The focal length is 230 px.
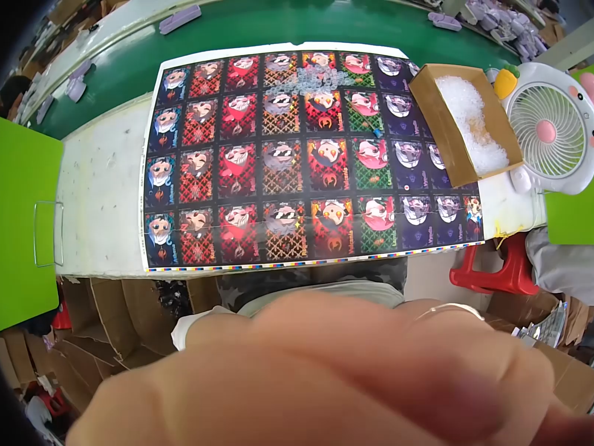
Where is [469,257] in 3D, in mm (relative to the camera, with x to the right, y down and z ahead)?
(846, 169, 886)

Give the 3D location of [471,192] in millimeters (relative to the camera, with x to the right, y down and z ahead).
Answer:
(306, -57, 313)

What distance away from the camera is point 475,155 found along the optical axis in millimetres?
277

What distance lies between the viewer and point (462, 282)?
3.080ft

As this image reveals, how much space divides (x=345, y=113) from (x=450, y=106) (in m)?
0.185

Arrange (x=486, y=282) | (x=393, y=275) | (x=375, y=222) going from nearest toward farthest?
(x=375, y=222) → (x=393, y=275) → (x=486, y=282)

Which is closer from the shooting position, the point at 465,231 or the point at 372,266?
the point at 465,231

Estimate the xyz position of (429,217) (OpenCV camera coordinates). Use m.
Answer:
(0.205, -0.009, 0.311)

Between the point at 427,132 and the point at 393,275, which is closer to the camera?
the point at 427,132

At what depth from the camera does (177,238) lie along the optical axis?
31.4 centimetres

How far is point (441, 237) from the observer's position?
0.313 meters

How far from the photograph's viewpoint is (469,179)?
0.880 feet

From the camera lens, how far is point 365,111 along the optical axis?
0.322 meters

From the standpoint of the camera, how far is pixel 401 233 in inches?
12.31

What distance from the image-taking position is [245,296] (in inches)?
16.98

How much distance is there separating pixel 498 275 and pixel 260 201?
1.053m

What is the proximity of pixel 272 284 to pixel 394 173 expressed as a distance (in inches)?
11.92

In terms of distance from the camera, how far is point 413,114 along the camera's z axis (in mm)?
323

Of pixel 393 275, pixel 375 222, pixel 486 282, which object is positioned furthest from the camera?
pixel 486 282

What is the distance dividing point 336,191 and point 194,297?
40.3 cm

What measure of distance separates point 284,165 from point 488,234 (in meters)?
0.379

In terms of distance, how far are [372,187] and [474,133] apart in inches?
10.20
